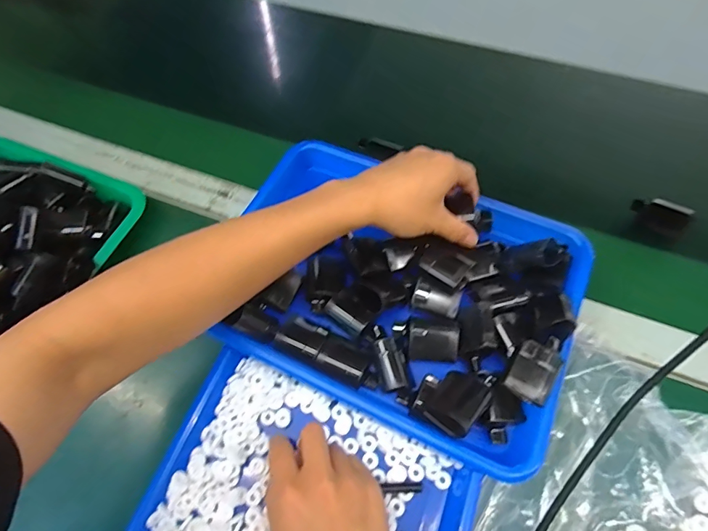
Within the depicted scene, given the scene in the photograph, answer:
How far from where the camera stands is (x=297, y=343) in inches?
15.00

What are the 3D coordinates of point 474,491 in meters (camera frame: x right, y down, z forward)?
(0.096, 0.180, 0.350)

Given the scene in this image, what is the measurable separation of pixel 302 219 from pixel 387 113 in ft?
3.871

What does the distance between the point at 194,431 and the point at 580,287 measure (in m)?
0.371

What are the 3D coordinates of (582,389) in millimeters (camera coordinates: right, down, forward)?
(201, 109, 388)

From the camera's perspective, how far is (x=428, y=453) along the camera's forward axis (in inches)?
14.97

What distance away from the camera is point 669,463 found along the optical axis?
0.369 metres

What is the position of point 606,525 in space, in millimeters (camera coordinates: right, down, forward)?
(199, 206, 351)

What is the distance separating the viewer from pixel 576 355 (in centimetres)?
41.9

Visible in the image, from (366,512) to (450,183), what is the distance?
27.1cm

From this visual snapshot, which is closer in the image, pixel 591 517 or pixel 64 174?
pixel 591 517

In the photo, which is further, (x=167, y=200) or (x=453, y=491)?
(x=167, y=200)

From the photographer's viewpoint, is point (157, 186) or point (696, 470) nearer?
point (696, 470)

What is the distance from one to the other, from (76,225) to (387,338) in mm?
356

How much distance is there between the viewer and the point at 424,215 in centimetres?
36.5

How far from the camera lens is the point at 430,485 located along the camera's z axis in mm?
371

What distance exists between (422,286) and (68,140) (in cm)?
52.5

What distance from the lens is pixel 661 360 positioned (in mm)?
441

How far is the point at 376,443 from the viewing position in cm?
38.5

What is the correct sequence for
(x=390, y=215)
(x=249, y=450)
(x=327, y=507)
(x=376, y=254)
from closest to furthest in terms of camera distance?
(x=327, y=507) < (x=390, y=215) < (x=249, y=450) < (x=376, y=254)

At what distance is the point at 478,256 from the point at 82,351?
339 millimetres

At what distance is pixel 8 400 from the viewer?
0.776 feet

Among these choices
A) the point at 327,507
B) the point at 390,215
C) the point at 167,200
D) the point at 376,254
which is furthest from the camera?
the point at 167,200
